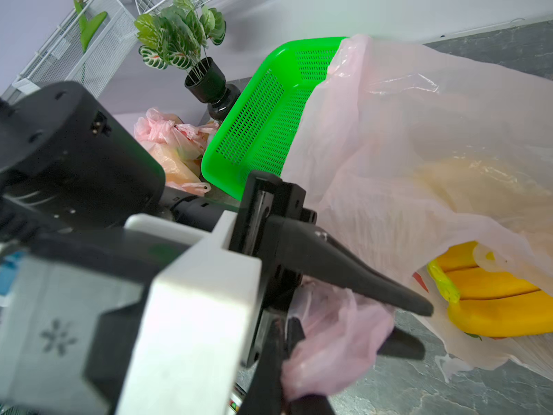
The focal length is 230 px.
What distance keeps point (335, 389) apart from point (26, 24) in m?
0.87

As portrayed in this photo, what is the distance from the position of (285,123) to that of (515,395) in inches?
22.18

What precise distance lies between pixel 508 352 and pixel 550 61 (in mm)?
405

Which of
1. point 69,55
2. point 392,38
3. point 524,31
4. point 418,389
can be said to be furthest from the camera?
point 69,55

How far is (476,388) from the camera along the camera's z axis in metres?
0.26

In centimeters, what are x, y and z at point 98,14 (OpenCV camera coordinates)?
(-42.9, -43.3, 55.9)

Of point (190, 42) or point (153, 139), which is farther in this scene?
point (153, 139)

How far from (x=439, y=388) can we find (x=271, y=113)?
591 millimetres

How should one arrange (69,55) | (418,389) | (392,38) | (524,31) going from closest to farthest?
(418,389) → (524,31) → (392,38) → (69,55)

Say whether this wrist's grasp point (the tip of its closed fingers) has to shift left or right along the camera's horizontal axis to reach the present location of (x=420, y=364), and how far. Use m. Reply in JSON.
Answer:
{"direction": "right", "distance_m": 0.180}

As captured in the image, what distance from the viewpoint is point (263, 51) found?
2.252 ft

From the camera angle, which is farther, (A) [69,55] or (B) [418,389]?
(A) [69,55]

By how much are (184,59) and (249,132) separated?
20.2 cm

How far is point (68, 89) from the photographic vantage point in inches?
3.99

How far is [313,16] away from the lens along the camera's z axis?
535mm

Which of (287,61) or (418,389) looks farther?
(287,61)

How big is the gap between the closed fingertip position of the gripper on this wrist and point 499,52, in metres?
0.56

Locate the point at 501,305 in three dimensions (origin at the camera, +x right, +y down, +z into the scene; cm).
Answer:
(22.6, 9.1, 22.8)

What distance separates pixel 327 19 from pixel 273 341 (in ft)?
2.13

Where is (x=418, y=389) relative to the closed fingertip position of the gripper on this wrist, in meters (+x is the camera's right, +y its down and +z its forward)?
(0.172, 0.161, 0.191)

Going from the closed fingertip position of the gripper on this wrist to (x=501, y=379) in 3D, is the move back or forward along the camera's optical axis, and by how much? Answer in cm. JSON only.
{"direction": "forward", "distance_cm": 15.9}

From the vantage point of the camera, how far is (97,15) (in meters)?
0.56

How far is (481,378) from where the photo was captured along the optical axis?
0.865 ft

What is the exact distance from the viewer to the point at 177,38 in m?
0.51

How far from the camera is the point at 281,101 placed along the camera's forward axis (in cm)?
62.2

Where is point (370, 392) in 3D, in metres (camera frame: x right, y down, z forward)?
(0.125, 0.228, 0.310)

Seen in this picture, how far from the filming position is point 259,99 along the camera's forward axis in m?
0.58
